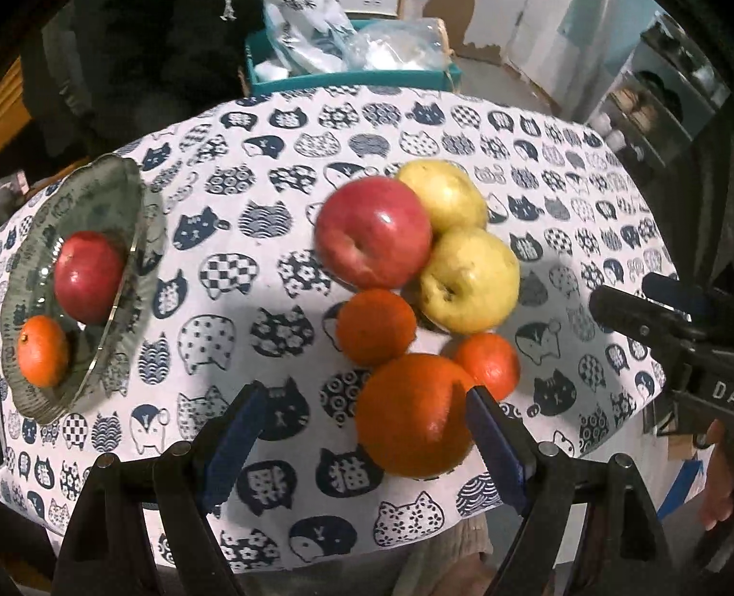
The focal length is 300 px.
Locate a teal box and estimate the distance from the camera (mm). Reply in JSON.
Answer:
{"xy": [351, 76], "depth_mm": 346}

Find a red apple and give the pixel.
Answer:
(88,276)

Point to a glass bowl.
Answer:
[135,211]

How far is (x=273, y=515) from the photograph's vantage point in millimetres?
125

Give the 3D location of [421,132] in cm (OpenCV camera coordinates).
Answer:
(5.8, -17.8, 27.7)

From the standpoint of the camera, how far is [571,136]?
321 mm

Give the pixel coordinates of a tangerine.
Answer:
(42, 350)

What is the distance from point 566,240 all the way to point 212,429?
0.338 metres

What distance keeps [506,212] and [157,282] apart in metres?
0.314

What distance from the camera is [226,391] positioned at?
150 mm

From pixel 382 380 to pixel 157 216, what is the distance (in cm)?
23.2

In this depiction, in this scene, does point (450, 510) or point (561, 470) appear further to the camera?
point (450, 510)

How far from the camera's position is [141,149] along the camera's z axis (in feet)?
0.737

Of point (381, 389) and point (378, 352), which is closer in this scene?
point (381, 389)

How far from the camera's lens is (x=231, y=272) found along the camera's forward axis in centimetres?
18.2

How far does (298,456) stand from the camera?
0.148m

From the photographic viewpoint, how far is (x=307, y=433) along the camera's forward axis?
157 millimetres

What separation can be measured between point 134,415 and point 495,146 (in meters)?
0.438

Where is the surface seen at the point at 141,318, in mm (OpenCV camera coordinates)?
(-168, 14, 172)

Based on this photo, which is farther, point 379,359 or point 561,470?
point 379,359

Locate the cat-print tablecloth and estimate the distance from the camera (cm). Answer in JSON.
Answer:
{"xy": [270, 254], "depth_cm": 19.7}

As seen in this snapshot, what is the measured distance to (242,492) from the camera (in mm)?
126

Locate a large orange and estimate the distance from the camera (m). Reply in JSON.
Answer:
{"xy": [413, 414], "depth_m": 0.121}
